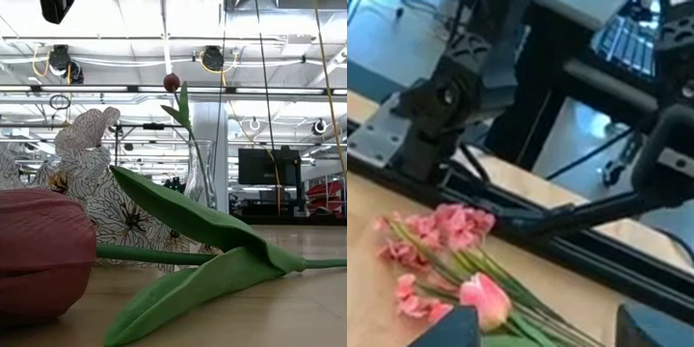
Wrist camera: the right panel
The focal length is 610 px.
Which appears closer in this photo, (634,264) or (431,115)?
(431,115)

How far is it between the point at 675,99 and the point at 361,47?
10.060ft

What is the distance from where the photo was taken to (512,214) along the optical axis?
68.6cm

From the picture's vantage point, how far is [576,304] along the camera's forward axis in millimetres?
634

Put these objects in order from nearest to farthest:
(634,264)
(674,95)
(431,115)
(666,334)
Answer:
(666,334), (674,95), (431,115), (634,264)

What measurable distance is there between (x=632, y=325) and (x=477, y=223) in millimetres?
528

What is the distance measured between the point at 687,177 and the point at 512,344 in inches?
8.54

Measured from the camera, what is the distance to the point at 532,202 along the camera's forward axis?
29.12 inches

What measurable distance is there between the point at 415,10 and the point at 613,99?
321.1 centimetres

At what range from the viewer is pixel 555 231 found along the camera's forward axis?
0.68 meters

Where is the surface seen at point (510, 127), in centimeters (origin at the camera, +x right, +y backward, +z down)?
(-2.2, -121.4, -8.8)

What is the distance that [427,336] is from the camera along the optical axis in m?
0.09

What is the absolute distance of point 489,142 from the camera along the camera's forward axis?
1.24 meters

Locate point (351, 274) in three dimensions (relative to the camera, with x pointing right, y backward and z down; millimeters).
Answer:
(-150, -529, 89)

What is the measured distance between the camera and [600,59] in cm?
122.0

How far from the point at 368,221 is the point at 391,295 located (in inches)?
4.09

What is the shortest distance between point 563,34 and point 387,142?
580mm

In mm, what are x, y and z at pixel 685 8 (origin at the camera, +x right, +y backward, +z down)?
(123, -477, -122)

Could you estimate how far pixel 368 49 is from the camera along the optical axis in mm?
3328

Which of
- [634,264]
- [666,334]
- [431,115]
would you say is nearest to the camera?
[666,334]

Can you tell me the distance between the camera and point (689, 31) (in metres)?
0.47
